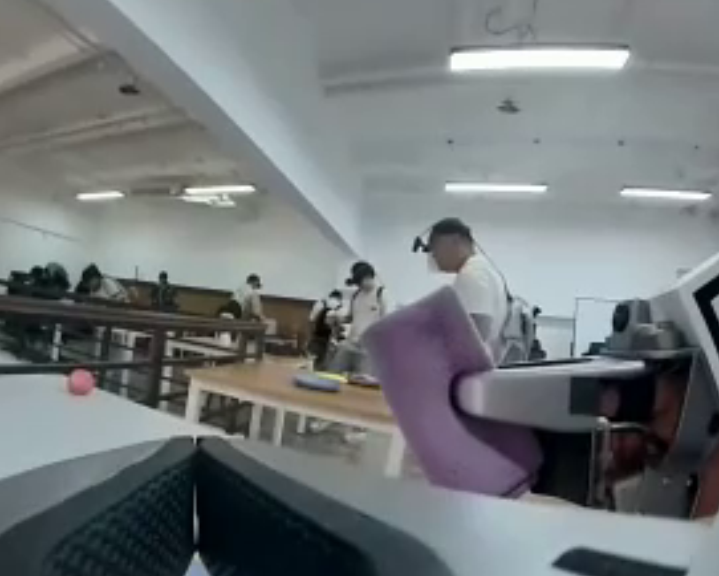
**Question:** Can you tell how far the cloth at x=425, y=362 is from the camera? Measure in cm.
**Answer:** 23.2 centimetres or so.

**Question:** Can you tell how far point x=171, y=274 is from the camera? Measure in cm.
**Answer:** 604.8 centimetres or so.

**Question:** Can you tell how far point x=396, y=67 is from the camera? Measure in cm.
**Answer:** 410.1 centimetres or so.

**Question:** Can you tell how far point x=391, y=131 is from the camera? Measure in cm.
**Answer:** 524.2 centimetres or so.

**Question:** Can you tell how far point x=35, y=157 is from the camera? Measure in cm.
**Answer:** 516.4 centimetres or so.

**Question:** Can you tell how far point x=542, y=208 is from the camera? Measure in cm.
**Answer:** 623.3 centimetres or so.

